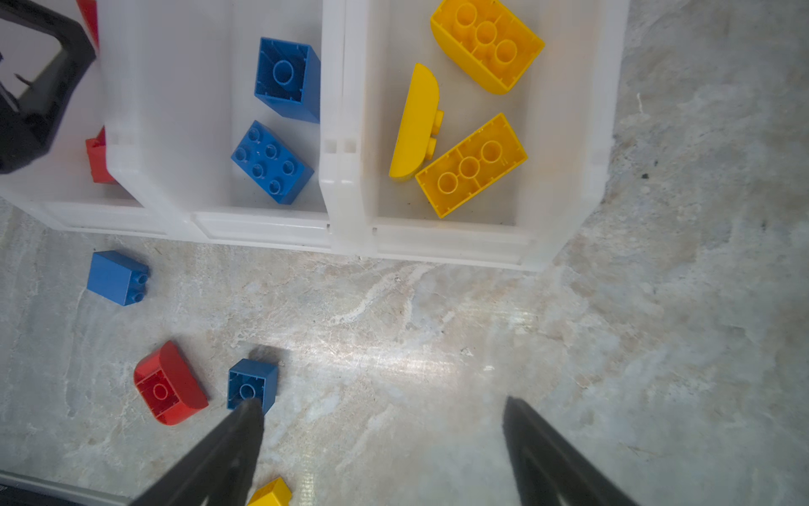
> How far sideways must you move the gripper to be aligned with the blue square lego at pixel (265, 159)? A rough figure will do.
9 centimeters to the left
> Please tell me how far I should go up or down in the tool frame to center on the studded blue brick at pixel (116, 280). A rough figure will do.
4 centimeters down
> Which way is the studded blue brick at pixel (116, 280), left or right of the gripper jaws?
left
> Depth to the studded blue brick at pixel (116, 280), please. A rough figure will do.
around 24 centimeters
